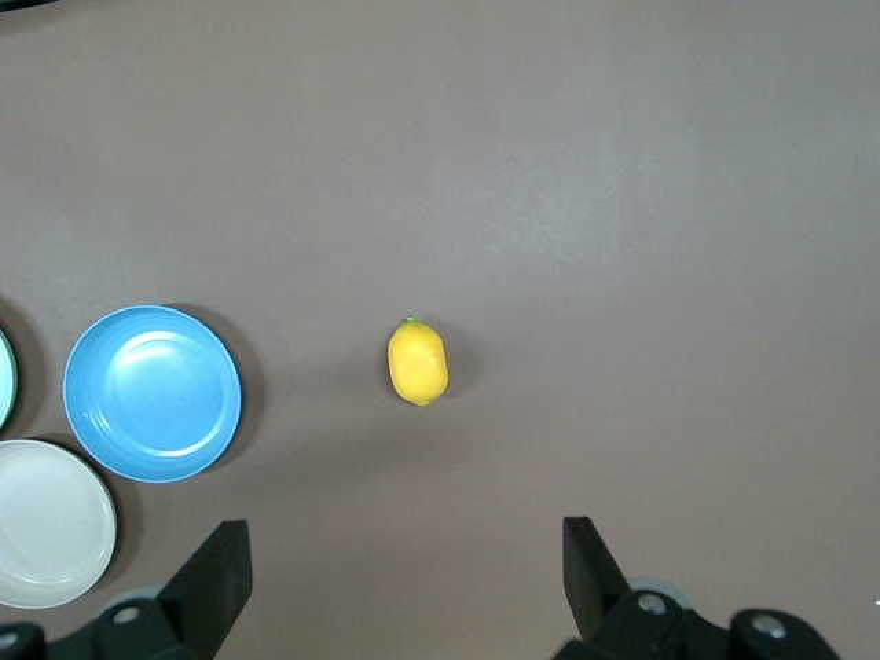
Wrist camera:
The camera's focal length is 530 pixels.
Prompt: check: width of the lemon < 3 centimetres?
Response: no

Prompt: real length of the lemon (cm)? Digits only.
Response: 9.2

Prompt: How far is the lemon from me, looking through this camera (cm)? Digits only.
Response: 52.4

